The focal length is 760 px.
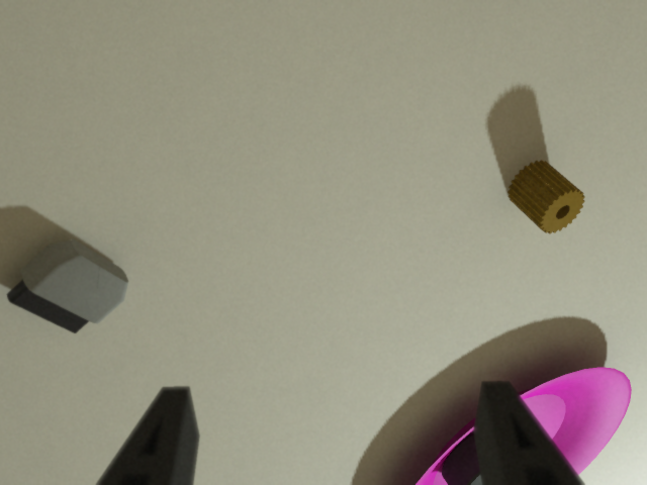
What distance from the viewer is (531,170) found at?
0.323 metres

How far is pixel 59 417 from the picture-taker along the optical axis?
290 millimetres

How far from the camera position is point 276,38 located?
0.230m

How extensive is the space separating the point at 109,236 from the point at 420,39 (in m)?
0.121

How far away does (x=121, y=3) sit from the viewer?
0.202 m

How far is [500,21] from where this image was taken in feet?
0.877

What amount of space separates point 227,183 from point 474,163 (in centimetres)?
10.8

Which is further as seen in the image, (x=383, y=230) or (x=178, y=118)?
(x=383, y=230)

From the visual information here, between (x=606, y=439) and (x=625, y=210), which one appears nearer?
(x=625, y=210)

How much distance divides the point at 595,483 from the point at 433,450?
26.3 cm

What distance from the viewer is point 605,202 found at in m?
0.373

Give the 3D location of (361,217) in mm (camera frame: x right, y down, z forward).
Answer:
(15, -10, 298)

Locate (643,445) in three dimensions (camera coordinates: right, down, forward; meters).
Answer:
(0.270, 0.171, 0.642)

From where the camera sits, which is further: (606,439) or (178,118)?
(606,439)

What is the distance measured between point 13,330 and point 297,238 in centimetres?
10.4

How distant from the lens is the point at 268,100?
0.243 metres

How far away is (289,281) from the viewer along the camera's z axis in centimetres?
30.2
